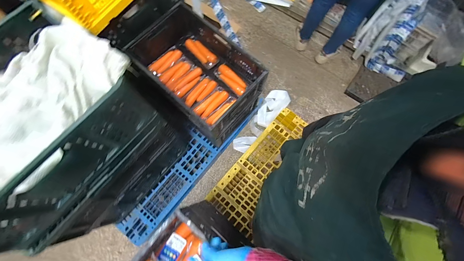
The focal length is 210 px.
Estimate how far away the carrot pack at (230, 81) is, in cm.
119.9
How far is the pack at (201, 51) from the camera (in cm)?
125.9
